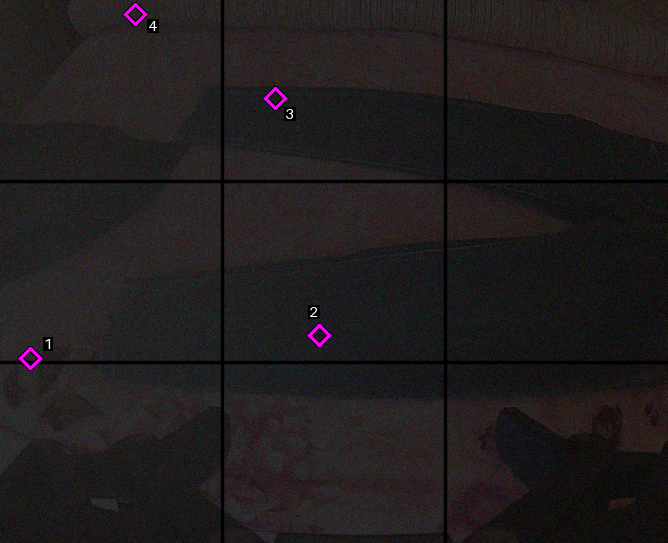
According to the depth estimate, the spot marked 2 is 44.7 cm from the camera.
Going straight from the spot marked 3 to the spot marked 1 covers 52.4 cm.
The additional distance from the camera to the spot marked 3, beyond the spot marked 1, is 23.7 cm.
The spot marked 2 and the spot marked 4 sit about 85.3 cm from each other.
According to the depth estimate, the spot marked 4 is 80.0 cm from the camera.
